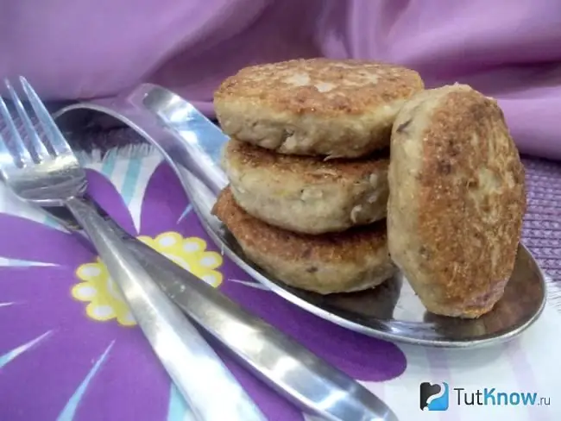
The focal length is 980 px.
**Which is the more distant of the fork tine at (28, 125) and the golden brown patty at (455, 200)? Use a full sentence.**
Depth comparison of the fork tine at (28, 125) and the golden brown patty at (455, 200): the farther is the fork tine.

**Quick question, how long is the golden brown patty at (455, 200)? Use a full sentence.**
Along its longest axis, the golden brown patty at (455, 200) measures 0.063 m.

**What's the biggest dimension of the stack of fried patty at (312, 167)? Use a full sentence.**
In real life, the stack of fried patty at (312, 167) is about 0.068 m long.

